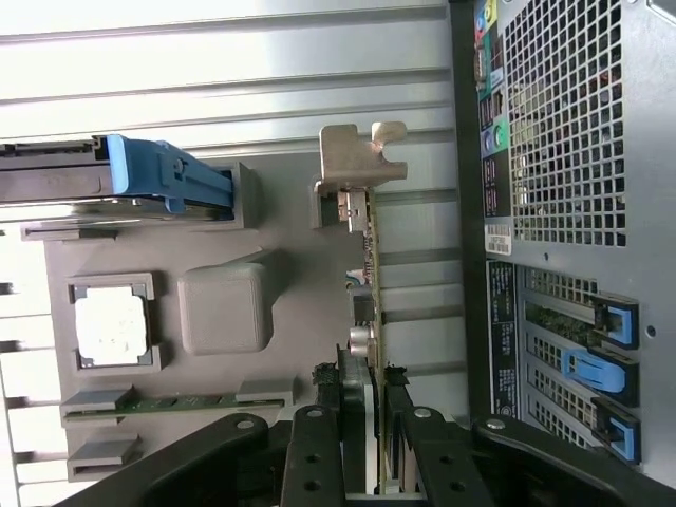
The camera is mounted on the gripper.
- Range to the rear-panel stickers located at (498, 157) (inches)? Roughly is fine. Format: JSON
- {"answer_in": 9}
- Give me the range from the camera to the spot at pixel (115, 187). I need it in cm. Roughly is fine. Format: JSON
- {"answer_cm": 11}
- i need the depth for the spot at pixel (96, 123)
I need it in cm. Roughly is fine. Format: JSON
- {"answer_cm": 27}
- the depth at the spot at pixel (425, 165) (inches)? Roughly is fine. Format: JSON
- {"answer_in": 11}
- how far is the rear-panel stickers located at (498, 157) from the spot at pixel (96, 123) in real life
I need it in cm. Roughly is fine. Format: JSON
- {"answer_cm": 26}
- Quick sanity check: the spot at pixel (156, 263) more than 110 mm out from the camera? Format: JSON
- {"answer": true}
